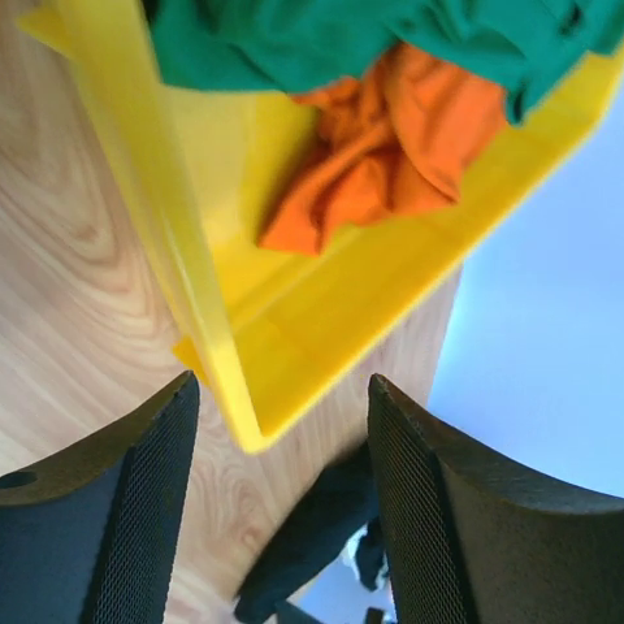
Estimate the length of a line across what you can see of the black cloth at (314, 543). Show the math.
Physical size ≈ 7.7 cm
Edges: (287, 516), (332, 561)
Apparent size = √((332 − 287)² + (561 − 516)²) = 64 px
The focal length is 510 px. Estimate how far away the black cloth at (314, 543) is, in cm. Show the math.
Depth = focal length × physical size / apparent size = 510 × 7.7 / 64 = 61.4 cm
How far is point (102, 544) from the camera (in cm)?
7.0
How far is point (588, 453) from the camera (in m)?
0.649
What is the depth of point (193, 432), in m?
0.135
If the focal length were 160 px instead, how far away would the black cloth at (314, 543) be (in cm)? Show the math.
Depth = focal length × physical size / apparent size = 160 × 7.7 / 64 = 19.2 cm
